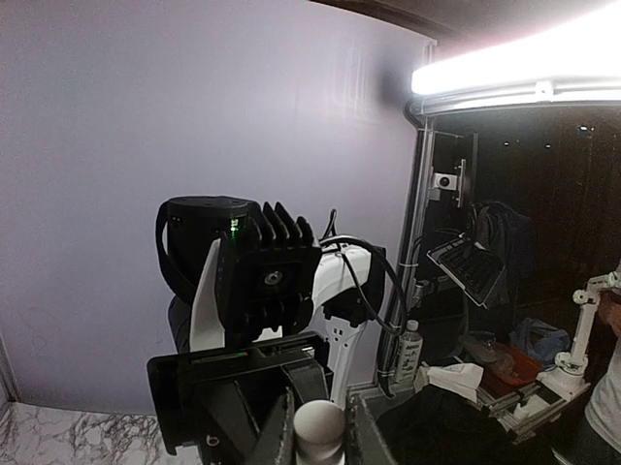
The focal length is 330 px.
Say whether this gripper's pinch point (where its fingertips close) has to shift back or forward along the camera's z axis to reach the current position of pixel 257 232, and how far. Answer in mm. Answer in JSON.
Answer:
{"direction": "forward", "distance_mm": 18}

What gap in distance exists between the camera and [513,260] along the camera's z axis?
138.4cm

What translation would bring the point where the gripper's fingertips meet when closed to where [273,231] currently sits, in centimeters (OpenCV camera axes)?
(-1.6, -5.6, 2.1)

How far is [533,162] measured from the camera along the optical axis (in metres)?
2.696

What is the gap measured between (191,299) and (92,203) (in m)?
0.501

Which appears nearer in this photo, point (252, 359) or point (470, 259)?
point (252, 359)

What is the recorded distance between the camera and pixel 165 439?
0.455 feet

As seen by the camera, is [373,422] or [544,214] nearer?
[373,422]

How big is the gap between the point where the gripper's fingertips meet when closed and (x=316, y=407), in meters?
0.008

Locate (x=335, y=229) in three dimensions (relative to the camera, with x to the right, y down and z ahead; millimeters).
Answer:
(39, -21, 702)

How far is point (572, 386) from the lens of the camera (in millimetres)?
710

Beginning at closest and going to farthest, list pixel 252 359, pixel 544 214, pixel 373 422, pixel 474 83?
1. pixel 373 422
2. pixel 252 359
3. pixel 474 83
4. pixel 544 214

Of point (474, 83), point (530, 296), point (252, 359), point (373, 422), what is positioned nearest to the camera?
point (373, 422)

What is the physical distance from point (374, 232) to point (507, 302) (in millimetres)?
1176

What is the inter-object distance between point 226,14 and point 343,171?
409 mm

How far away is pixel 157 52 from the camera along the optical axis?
50.5 cm

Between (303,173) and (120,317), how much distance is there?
494mm

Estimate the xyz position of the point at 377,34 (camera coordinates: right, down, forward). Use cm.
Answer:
(13.5, -45.1, 61.9)

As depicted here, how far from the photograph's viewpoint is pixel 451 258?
0.733 m

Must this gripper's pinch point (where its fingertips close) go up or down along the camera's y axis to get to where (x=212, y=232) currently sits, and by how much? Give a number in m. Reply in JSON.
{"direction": "up", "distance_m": 0.057}

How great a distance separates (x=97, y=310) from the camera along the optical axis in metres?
0.581

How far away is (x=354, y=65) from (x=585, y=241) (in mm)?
4146

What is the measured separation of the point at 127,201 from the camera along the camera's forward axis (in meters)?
0.558

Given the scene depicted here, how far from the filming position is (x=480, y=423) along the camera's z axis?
1.958 ft

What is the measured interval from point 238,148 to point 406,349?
65.8cm

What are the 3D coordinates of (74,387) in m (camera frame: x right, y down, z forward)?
(-0.594, 0.366, 0.593)

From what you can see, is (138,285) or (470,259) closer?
(138,285)
